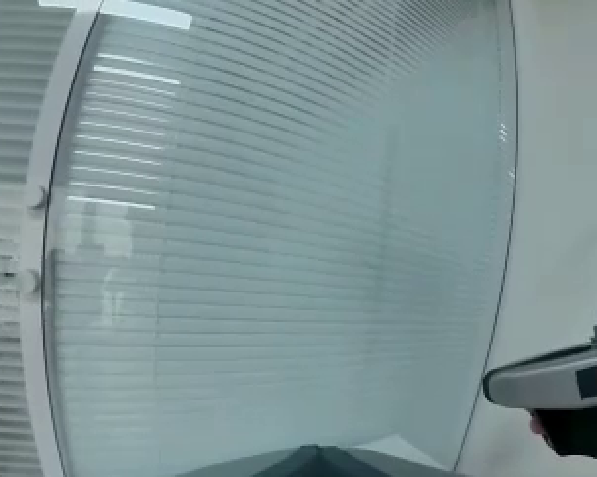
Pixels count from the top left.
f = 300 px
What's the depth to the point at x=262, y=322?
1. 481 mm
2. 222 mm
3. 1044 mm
1
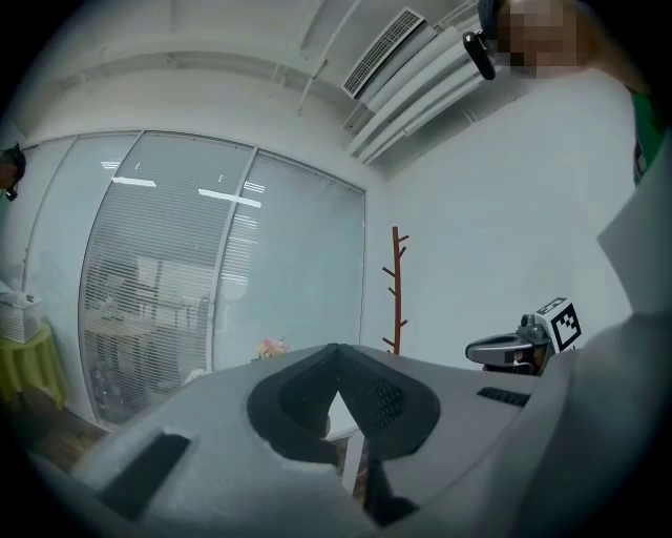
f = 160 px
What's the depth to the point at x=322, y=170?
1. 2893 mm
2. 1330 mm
2
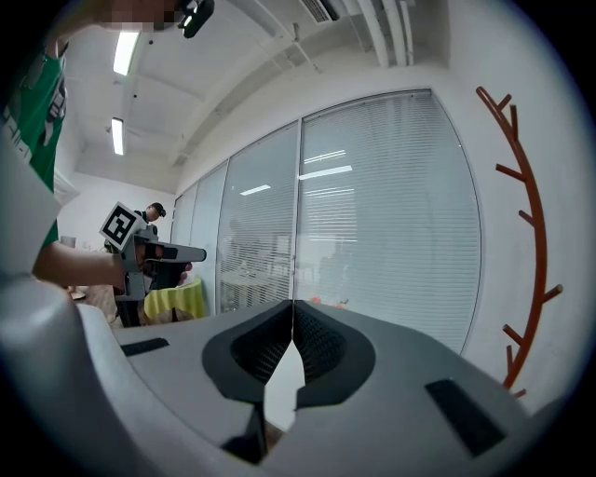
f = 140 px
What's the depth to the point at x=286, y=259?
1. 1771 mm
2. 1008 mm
2
